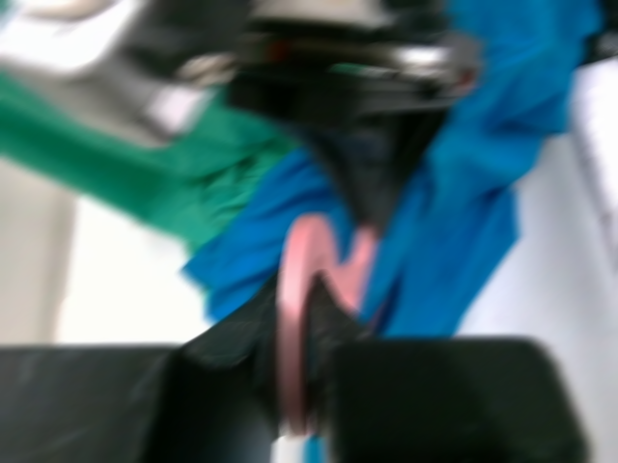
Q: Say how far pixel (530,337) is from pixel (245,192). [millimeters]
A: 331 millimetres
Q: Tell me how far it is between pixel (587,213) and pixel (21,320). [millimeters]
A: 729 millimetres
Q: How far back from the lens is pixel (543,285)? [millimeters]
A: 331 millimetres
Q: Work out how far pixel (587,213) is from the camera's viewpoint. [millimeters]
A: 329 millimetres
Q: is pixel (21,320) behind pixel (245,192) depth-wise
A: yep
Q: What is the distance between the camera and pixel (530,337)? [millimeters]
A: 326 millimetres
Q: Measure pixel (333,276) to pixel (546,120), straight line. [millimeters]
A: 240 millimetres
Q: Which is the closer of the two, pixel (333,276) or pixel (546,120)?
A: pixel (333,276)
